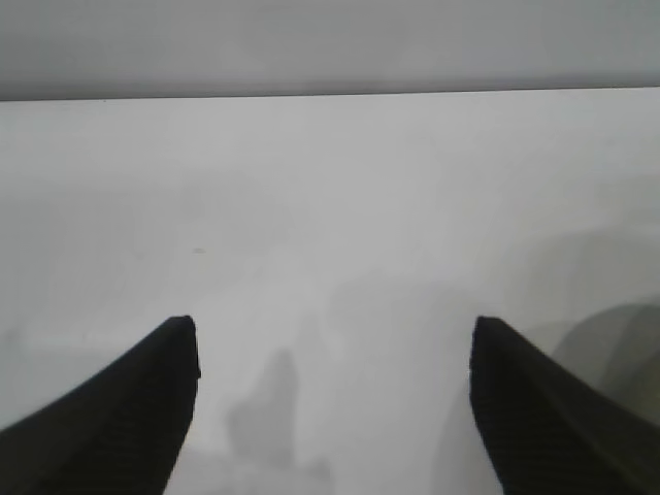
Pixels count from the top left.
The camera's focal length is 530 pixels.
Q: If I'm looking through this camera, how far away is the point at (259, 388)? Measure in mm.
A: 259 mm.
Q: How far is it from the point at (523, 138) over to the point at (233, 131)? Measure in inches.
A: 8.4 in
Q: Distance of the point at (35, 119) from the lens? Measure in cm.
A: 27.4 cm or so.
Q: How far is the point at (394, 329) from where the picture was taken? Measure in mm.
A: It's about 296 mm away.
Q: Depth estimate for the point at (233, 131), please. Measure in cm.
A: That's 31.1 cm.
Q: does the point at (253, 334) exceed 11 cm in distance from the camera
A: yes
